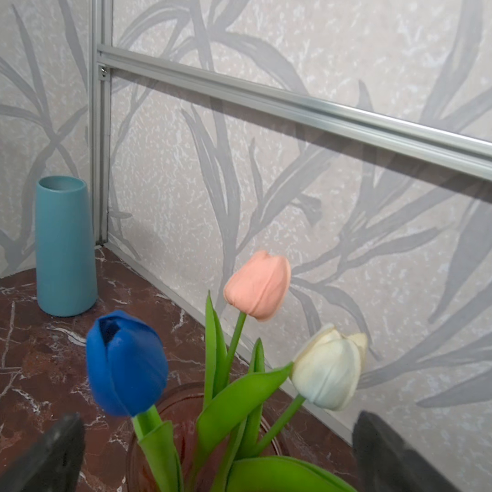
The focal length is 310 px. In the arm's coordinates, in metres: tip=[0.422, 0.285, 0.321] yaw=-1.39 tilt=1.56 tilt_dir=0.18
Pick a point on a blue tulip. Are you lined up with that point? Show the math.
Blue tulip: pixel (128, 363)
Where the gripper would land if lowered vertically: below the picture
Error right in the picture ≈ -0.032 m
Error up in the picture ≈ 0.030 m
Picture right, in the arm's axes = (cos(yaw), sin(yaw)) = (cos(-1.39), sin(-1.39)) = (0.180, -0.984)
Picture up, in the arm's axes = (-sin(yaw), cos(yaw)) = (0.984, 0.180)
Move = error right × picture right + error up × picture up = -0.032 × (0.180, -0.984) + 0.030 × (0.984, 0.180) = (0.024, 0.037) m
New position = tip + move = (0.422, 0.285) + (0.024, 0.037) = (0.446, 0.322) m
Length of the move = √(0.024² + 0.037²) = 0.044 m
Lined up (within 0.02 m)? 0.044 ≥ 0.02, so no
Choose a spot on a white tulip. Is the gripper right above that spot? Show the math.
White tulip: pixel (328, 368)
Where the gripper would land if lowered vertically: below the picture
Error right in the picture ≈ 0.066 m
Error up in the picture ≈ 0.055 m
Picture right, in the arm's axes = (cos(yaw), sin(yaw)) = (cos(-1.39), sin(-1.39)) = (0.180, -0.984)
Picture up, in the arm's axes = (-sin(yaw), cos(yaw)) = (0.984, 0.180)
Move = error right × picture right + error up × picture up = 0.066 × (0.180, -0.984) + 0.055 × (0.984, 0.180) = (0.066, -0.055) m
New position = tip + move = (0.422, 0.285) + (0.066, -0.055) = (0.488, 0.230) m
Length of the move = √(0.066² + (-0.055)²) = 0.086 m
Lined up (within 0.02 m)? 0.086 ≥ 0.02, so no
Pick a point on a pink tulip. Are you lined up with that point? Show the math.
Pink tulip: pixel (258, 285)
Where the gripper would land if lowered vertically: below the picture
Error right in the picture ≈ 0.031 m
Error up in the picture ≈ 0.100 m
Picture right, in the arm's axes = (cos(yaw), sin(yaw)) = (cos(-1.39), sin(-1.39)) = (0.180, -0.984)
Picture up, in the arm's axes = (-sin(yaw), cos(yaw)) = (0.984, 0.180)
Move = error right × picture right + error up × picture up = 0.031 × (0.180, -0.984) + 0.100 × (0.984, 0.180) = (0.104, -0.013) m
New position = tip + move = (0.422, 0.285) + (0.104, -0.013) = (0.526, 0.272) m
Length of the move = √(0.104² + (-0.013)²) = 0.105 m
Lined up (within 0.02 m)? 0.105 ≥ 0.02, so no
